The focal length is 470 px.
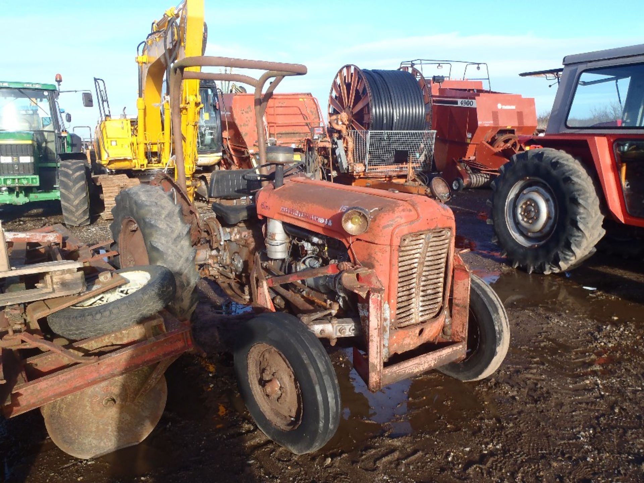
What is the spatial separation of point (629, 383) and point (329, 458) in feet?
7.16

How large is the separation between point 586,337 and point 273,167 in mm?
2945

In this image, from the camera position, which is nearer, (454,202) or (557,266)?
(557,266)

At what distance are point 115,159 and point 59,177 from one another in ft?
3.22

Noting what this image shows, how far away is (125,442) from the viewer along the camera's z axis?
2541 mm

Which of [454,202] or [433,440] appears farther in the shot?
[454,202]

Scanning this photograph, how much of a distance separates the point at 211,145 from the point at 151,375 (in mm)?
7472

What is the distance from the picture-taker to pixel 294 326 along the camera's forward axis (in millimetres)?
2453

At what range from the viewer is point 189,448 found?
254 cm

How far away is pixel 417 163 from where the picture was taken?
34.3 ft

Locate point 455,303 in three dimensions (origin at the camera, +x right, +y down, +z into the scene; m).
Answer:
(0.81, 0.37, 2.85)

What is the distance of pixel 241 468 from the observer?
94.5 inches

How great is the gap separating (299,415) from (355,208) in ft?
3.69

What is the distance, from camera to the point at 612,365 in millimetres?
3432

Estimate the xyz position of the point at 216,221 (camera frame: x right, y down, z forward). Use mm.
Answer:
(-920, -177, 4109)

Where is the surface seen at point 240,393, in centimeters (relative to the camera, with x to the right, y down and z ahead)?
(-48, 90, 278)

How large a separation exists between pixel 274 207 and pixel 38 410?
1933 millimetres

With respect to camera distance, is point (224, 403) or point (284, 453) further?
point (224, 403)

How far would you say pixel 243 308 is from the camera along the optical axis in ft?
14.8

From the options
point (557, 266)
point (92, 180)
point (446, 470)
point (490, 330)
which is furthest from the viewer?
point (92, 180)

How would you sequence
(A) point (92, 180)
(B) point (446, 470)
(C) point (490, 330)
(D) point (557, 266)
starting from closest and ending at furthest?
1. (B) point (446, 470)
2. (C) point (490, 330)
3. (D) point (557, 266)
4. (A) point (92, 180)

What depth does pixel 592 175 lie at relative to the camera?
500cm

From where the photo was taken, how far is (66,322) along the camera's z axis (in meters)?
2.48
